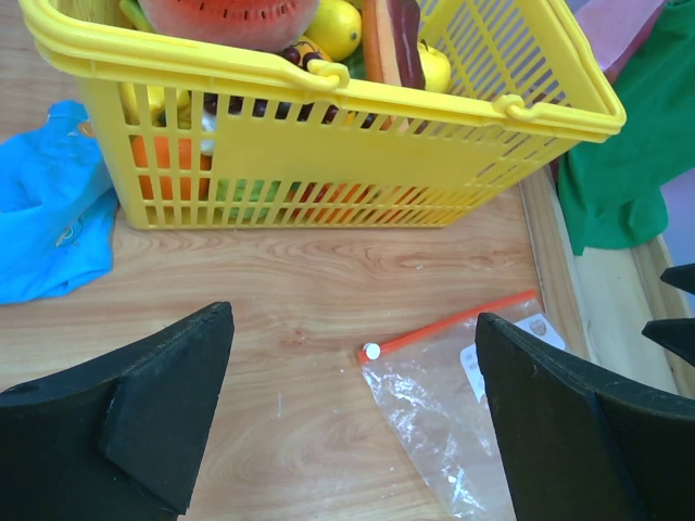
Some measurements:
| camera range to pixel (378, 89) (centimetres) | 26.8 |
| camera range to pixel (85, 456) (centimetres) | 7.0 |
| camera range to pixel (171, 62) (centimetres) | 21.1 |
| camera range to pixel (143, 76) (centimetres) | 21.5 |
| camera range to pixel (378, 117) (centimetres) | 29.7 |
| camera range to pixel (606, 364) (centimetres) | 57.6 |
